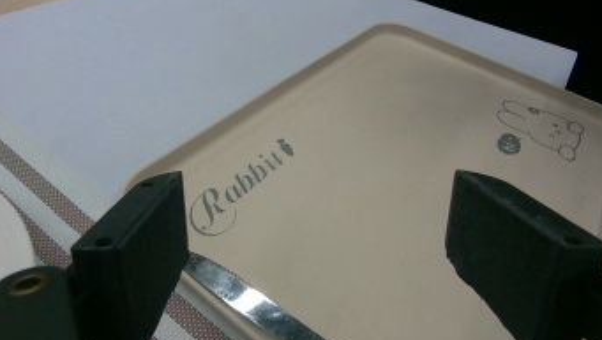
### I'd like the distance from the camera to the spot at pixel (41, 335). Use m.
0.051m

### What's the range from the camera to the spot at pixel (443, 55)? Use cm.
42.6cm

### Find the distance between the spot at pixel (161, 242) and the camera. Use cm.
8.2cm

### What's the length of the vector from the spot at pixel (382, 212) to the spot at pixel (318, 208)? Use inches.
1.7in

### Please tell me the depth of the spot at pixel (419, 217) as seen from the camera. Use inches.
10.1in

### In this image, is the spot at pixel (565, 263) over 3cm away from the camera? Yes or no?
Yes

